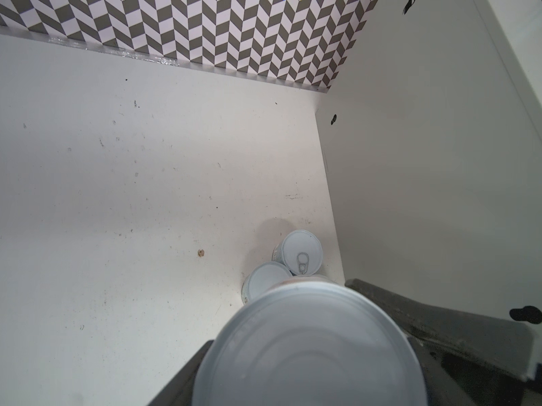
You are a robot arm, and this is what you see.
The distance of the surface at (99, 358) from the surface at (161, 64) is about 0.494 meters.
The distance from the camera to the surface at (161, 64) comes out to 0.520 meters.
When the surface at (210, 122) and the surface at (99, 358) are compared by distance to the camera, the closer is the surface at (99, 358).
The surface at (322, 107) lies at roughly 0.535 meters from the camera.
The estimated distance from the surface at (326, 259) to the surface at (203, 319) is 0.243 meters.
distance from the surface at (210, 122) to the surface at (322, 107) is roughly 0.255 meters
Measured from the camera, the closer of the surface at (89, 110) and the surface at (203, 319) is the surface at (203, 319).
